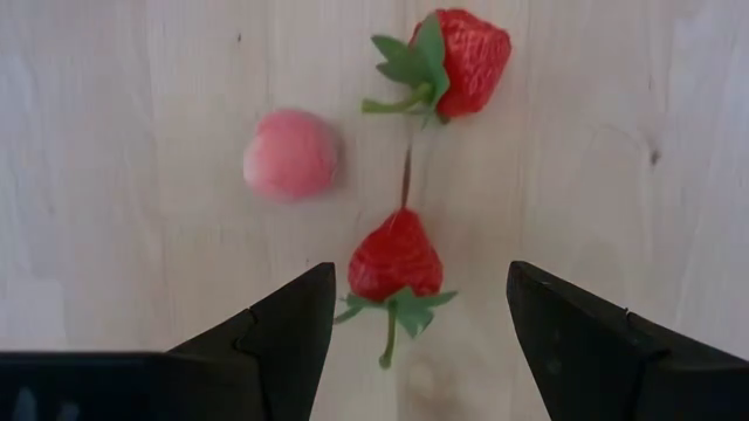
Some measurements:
If crop_x is updated from the red strawberry at pixel 451,62's center x to the pale pink fruit at pixel 289,152's center x, does the crop move toward the left or right?
left
If you nudge a selection box from the red strawberry at pixel 451,62 to the pale pink fruit at pixel 289,152 on this image using arrow keys, do you press left or right?
left
In pixel coordinates where y counts downward from the top row, which of the red fruit at pixel 396,262 or the red strawberry at pixel 451,62 has the smaller y value?
the red strawberry
